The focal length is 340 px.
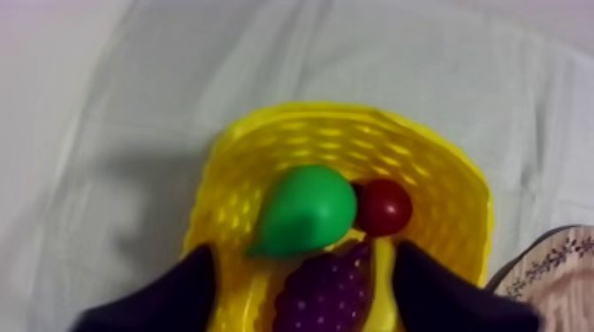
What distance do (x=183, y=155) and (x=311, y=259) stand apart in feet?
0.560

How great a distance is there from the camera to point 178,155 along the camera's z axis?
13.56 inches

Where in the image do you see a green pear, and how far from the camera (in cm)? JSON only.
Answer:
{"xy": [305, 212], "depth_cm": 26.5}

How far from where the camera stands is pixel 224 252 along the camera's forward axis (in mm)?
261

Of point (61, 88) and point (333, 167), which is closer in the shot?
point (333, 167)

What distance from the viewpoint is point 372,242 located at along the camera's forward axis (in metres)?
0.291

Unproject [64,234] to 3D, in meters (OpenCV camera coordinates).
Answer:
(-0.269, 0.076, 0.324)

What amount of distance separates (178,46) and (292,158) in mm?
224

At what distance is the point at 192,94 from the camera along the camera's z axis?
362 millimetres

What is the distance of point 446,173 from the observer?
22.7cm

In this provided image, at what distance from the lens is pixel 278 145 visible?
0.837 feet

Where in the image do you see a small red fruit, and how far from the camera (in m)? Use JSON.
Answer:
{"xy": [384, 207], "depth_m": 0.276}

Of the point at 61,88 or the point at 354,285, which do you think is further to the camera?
the point at 61,88

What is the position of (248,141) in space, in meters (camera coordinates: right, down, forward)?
(-0.033, -0.019, 0.236)

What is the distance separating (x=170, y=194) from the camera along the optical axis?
333 millimetres

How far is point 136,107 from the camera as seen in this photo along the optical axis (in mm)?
360

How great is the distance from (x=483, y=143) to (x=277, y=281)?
0.850 ft

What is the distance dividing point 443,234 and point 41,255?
1.402ft

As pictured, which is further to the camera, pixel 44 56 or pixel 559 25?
pixel 559 25
